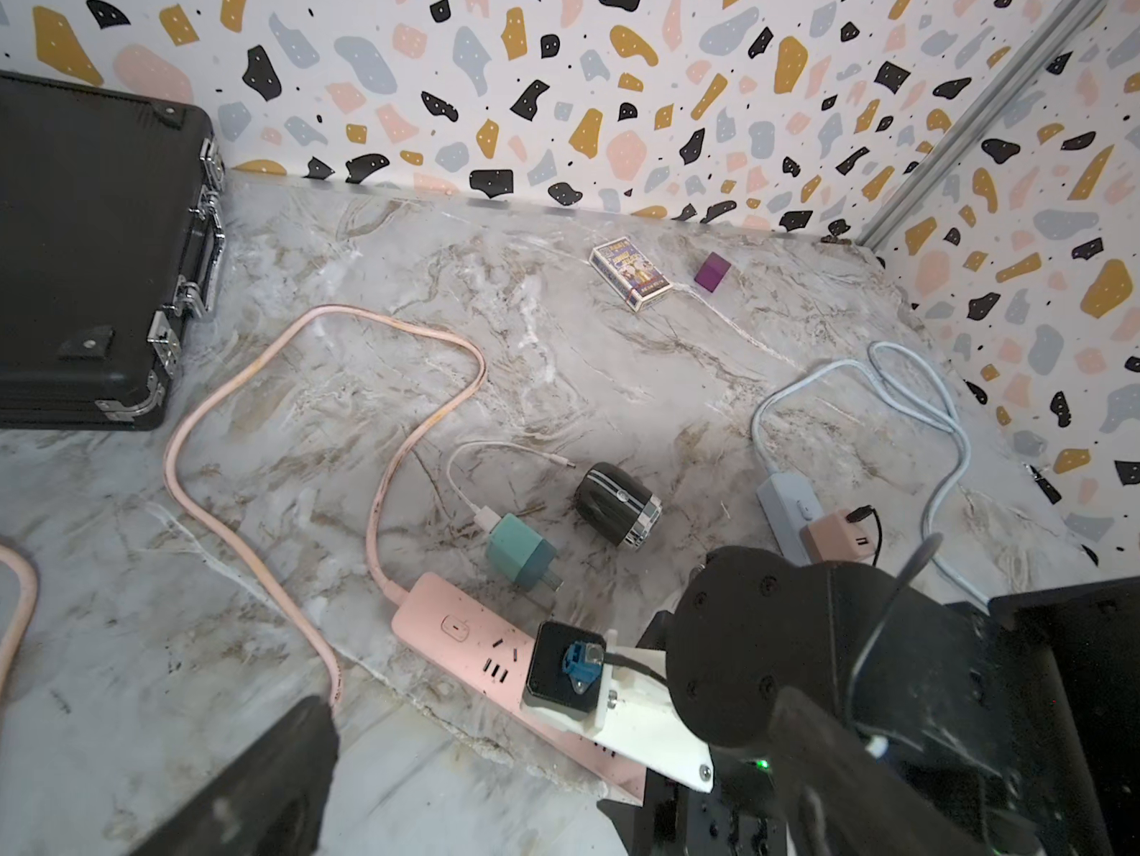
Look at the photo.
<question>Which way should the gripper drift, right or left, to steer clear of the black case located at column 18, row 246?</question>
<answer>right</answer>
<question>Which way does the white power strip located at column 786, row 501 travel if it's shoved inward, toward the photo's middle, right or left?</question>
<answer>left</answer>
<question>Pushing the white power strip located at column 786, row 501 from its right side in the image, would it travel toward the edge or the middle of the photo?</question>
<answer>the middle</answer>
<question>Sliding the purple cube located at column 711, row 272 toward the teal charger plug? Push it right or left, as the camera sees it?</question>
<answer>left</answer>
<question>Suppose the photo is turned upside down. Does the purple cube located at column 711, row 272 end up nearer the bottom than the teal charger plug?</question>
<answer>yes</answer>
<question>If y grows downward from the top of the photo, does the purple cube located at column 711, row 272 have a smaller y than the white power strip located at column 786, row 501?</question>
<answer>yes</answer>
